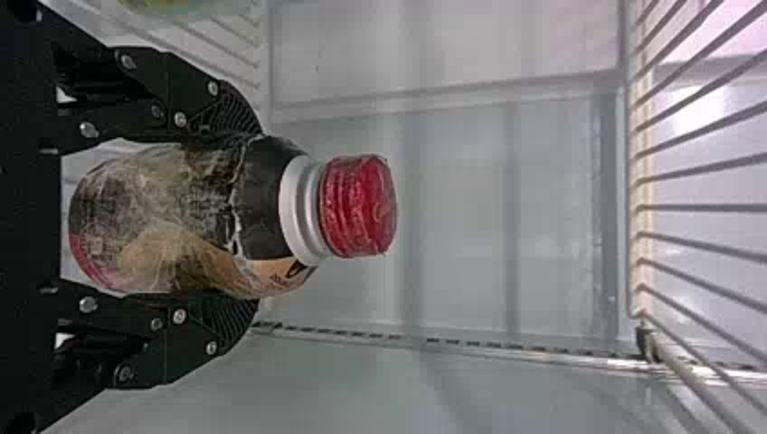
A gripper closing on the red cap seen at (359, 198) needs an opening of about 24 mm.
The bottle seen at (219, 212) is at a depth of 123 mm.
